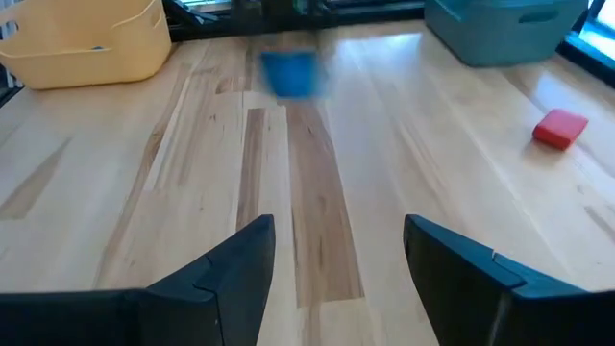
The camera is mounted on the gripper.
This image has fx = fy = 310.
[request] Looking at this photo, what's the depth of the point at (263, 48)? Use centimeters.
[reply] around 47.1 cm
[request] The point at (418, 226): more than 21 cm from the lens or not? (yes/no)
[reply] no
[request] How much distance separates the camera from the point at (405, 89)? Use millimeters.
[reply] around 368 mm
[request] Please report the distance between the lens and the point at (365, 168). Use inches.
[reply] around 11.0 in
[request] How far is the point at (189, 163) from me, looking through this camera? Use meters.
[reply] around 0.296 m
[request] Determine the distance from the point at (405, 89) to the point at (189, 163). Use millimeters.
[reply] around 252 mm
